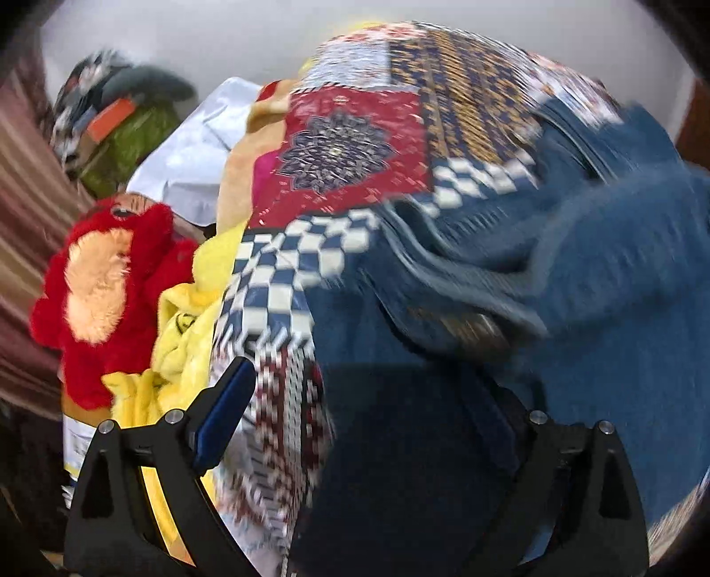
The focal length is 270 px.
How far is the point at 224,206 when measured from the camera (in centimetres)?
25.2

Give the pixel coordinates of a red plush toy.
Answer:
(102, 284)

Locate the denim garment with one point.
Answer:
(598, 310)

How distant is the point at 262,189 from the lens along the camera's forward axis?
9.81 inches

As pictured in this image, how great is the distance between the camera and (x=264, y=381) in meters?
0.145

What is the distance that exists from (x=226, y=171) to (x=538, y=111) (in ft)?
1.044

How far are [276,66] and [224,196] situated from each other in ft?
3.663

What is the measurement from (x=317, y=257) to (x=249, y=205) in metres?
0.129

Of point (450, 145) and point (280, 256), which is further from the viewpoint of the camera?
point (450, 145)

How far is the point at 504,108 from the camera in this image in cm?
23.6

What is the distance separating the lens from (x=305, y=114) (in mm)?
266

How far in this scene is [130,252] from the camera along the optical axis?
0.251 m

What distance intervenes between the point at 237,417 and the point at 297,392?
0.207ft

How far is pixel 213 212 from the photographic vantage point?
388 millimetres

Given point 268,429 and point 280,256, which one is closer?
point 268,429

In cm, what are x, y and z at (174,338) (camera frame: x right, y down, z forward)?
(-17.5, 5.1, 21.7)

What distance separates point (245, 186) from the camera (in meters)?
0.261

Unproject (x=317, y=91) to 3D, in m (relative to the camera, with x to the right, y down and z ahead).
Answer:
(-0.047, -0.235, 0.267)

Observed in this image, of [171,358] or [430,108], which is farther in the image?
[430,108]
